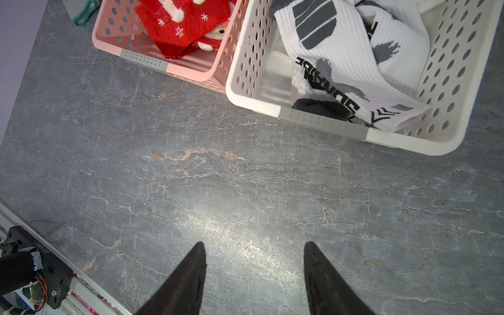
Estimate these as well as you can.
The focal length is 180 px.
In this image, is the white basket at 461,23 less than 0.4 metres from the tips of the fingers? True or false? True.
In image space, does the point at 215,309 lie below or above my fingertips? Below.
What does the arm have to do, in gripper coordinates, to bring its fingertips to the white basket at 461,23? 0.197 metres to the right, 0.116 metres up, 0.141 metres forward.
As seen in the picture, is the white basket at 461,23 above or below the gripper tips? Above.
